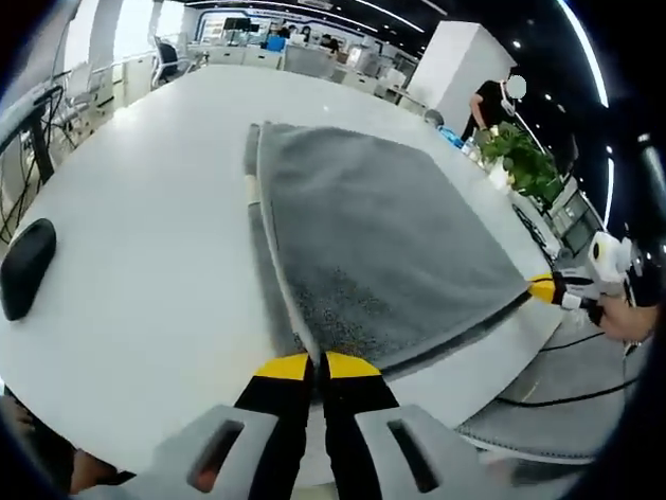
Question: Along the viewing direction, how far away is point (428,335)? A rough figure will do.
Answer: Approx. 6 in.

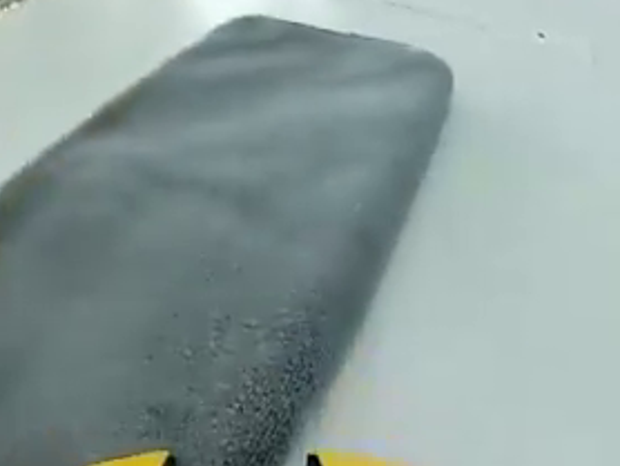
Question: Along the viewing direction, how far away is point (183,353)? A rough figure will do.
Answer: Approx. 6 in.

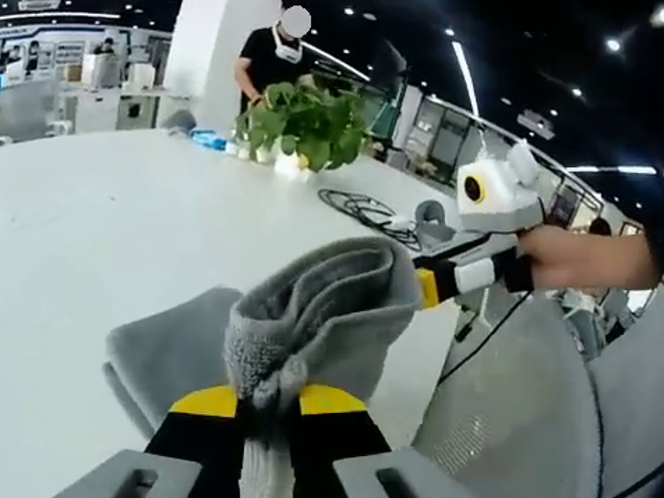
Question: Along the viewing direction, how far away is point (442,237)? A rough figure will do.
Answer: Approx. 29 in.

